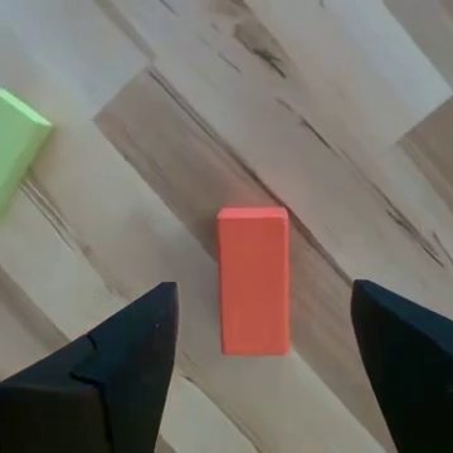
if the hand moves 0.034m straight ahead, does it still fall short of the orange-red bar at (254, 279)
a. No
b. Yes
b. Yes
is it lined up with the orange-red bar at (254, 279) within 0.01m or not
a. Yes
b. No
b. No
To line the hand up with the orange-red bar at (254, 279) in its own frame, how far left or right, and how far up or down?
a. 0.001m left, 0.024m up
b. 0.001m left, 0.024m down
b. 0.001m left, 0.024m down
